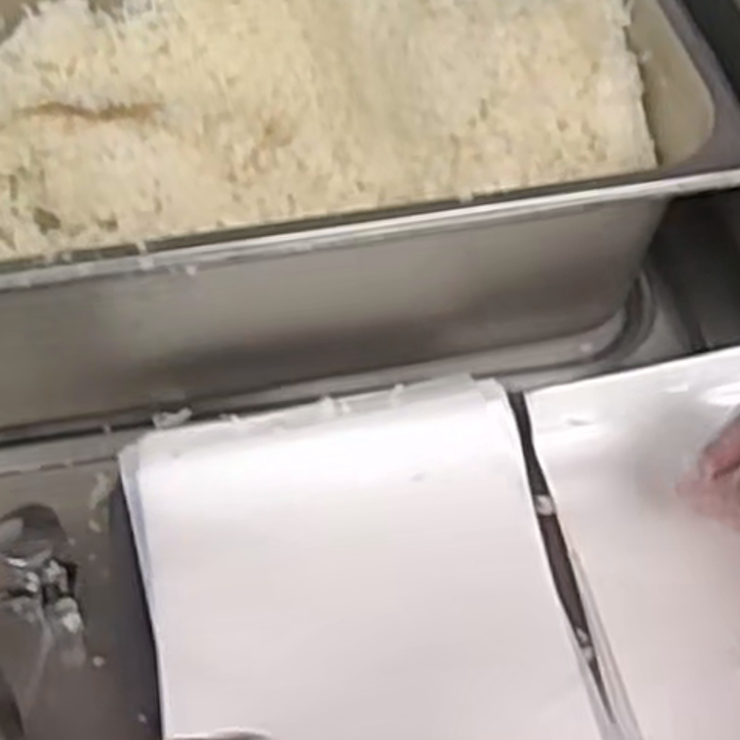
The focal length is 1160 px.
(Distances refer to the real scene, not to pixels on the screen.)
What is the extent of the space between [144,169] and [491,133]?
0.635ft

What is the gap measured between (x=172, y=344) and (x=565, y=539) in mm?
214

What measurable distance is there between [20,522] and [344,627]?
152 millimetres

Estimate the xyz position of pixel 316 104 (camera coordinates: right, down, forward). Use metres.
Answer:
(-0.033, -0.159, 0.700)

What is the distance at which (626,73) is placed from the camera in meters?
0.61

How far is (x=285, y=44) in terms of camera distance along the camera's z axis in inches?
28.47

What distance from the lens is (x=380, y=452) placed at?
56.4 centimetres

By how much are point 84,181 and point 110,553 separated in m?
0.23

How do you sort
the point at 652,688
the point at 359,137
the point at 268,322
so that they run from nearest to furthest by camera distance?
the point at 652,688, the point at 268,322, the point at 359,137

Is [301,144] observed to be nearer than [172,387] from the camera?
No

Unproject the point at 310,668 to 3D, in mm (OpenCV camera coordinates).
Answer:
(-26, 130, 503)

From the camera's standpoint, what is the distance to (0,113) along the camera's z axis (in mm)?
661

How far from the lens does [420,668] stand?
508mm

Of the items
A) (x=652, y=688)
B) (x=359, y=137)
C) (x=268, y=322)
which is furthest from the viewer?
(x=359, y=137)

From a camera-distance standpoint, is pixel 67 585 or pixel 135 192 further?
pixel 135 192

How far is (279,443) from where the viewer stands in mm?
558

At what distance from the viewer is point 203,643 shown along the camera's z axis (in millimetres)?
510

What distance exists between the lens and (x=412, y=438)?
0.57 m

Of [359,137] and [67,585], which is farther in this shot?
[359,137]

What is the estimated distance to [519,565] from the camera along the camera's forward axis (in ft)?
1.78

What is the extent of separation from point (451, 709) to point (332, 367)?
0.682 feet

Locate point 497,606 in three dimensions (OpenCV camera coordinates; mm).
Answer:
(58, 107, 529)
